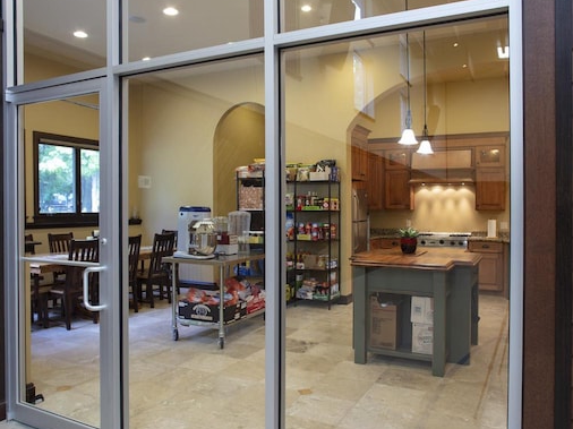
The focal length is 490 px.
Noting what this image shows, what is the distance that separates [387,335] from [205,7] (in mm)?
2928

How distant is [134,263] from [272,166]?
1313 mm

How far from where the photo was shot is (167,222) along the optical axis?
3.23 m

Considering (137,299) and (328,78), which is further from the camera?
(328,78)

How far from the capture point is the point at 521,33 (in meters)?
1.73

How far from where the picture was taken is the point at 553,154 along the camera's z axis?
5.47 ft

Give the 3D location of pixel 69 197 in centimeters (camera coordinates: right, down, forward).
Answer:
(-135, -11, 299)

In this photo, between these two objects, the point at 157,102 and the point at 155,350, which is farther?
the point at 155,350

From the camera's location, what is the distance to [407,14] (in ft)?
6.46

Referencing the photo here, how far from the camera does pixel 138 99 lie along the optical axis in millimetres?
3008

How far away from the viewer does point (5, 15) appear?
303 cm

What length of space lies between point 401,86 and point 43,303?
384cm

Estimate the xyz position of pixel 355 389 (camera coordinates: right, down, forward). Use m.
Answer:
(0.49, 1.26, 3.47)

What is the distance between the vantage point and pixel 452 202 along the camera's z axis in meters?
5.40

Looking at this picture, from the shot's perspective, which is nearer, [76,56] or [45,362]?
[76,56]

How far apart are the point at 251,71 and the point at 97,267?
136 centimetres

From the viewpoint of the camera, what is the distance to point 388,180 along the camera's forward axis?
15.7 ft

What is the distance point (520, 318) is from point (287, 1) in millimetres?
1791

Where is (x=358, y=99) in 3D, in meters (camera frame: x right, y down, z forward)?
(0.65, -1.05, 4.54)

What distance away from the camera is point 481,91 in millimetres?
3606

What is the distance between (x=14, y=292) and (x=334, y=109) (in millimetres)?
3027

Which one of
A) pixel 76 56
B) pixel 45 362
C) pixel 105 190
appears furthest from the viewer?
pixel 45 362

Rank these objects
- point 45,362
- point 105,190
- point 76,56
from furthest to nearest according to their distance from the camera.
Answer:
point 45,362, point 76,56, point 105,190
